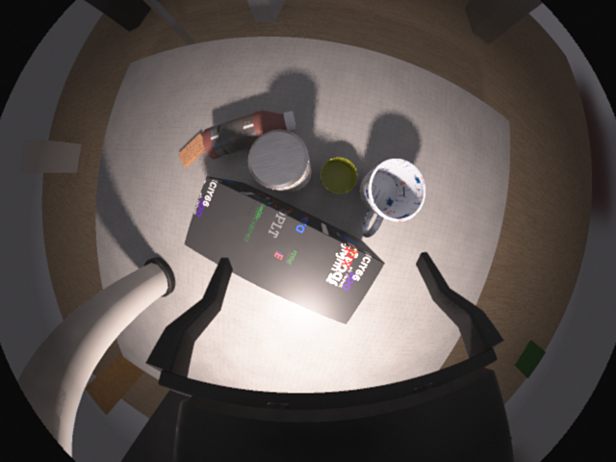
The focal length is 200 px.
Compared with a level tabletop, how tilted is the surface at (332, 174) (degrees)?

0

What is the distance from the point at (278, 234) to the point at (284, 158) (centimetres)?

8.0

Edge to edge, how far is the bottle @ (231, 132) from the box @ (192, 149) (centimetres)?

1.6

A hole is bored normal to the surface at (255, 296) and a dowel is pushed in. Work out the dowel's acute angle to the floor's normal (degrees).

0

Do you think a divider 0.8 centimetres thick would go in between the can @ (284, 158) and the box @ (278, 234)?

yep

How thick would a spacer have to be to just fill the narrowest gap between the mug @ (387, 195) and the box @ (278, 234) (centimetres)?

1.0

